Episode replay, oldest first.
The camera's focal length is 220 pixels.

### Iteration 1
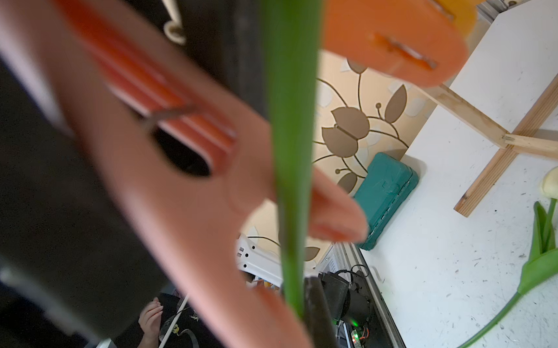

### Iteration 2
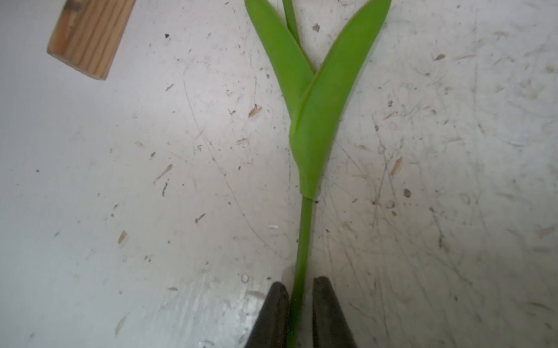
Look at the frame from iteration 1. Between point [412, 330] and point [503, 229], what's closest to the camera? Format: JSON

{"result": "point [503, 229]"}

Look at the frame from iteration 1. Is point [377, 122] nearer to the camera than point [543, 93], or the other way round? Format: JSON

{"result": "point [543, 93]"}

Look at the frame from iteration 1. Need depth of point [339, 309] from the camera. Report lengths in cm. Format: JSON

{"result_cm": 45.7}

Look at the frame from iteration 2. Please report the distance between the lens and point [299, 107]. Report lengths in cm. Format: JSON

{"result_cm": 9.8}

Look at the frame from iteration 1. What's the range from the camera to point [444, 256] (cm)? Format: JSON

{"result_cm": 38.0}

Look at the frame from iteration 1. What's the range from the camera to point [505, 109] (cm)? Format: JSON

{"result_cm": 38.5}

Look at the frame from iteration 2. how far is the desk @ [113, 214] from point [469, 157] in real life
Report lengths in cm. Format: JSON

{"result_cm": 18.0}

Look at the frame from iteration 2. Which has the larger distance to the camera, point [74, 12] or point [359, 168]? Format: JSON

{"result": "point [74, 12]"}

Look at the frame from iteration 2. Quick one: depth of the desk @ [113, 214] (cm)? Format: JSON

{"result_cm": 12.7}

